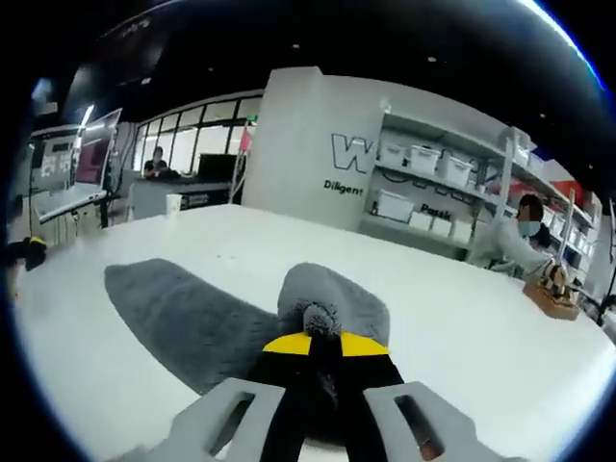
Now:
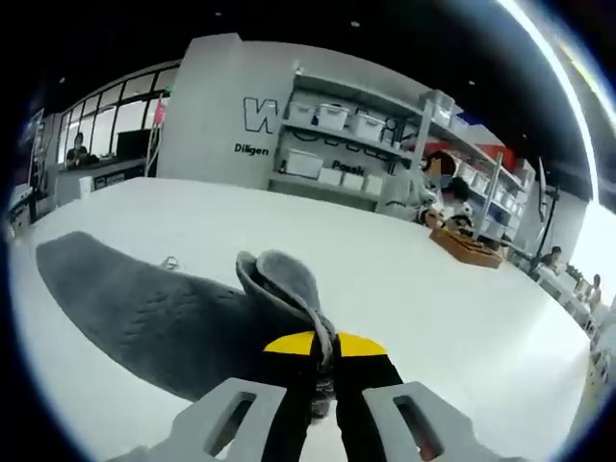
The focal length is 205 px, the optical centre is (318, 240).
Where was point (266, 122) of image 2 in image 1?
[355, 161]
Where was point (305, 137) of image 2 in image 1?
[394, 178]
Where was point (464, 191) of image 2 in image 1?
[547, 237]
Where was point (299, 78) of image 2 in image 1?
[387, 117]
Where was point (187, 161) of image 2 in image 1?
[274, 192]
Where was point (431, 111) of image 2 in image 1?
[512, 151]
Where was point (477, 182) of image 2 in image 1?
[554, 224]
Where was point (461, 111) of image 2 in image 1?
[535, 146]
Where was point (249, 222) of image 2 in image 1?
[378, 278]
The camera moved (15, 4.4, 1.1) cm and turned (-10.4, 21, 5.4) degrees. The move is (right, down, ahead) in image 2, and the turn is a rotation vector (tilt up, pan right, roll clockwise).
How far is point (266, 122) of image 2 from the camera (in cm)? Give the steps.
In image 1: (355, 161)
Lens distortion: too large to triangulate
Depth by eye ≈ 219.1 cm
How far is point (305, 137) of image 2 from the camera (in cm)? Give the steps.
In image 1: (394, 178)
Lens distortion: too large to triangulate
Depth by eye ≈ 231.9 cm
